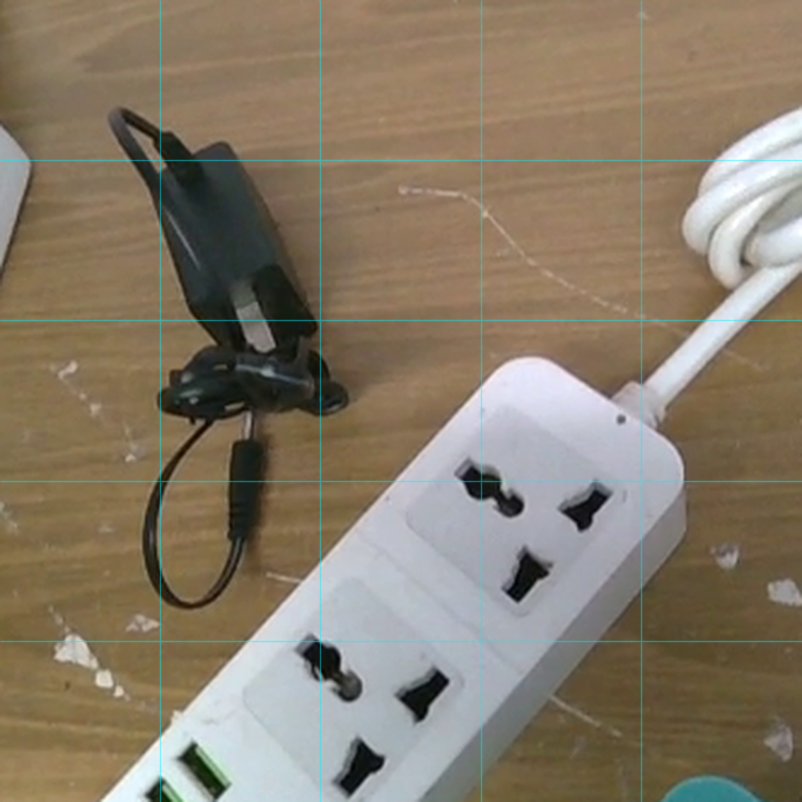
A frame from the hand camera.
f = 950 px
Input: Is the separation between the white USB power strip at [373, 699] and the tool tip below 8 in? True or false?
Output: true
